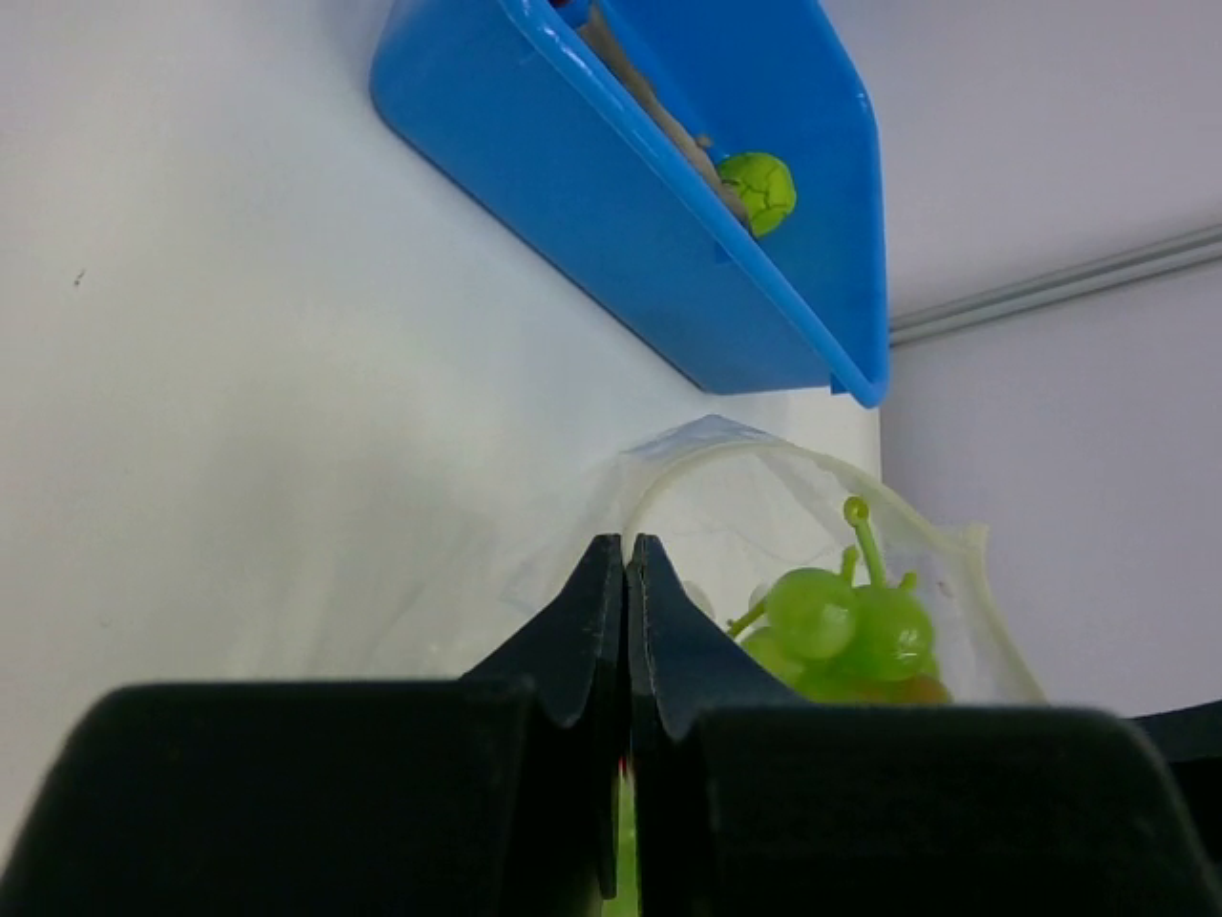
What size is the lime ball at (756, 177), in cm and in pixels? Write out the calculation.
Physical size ≈ 6.1 cm
Endpoints: (743, 153), (781, 220)
Apparent size = √((781 − 743)² + (220 − 153)²) = 77 px
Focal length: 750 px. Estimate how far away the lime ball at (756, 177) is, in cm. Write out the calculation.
Depth = focal length × physical size ÷ apparent size = 750 × 6.1 ÷ 77 = 59.4 cm
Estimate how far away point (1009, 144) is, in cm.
68.7
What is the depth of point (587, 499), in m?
0.435
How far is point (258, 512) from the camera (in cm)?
28.6
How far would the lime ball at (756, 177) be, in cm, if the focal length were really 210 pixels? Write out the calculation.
Depth = focal length × physical size ÷ apparent size = 210 × 6.1 ÷ 77 = 16.6 cm
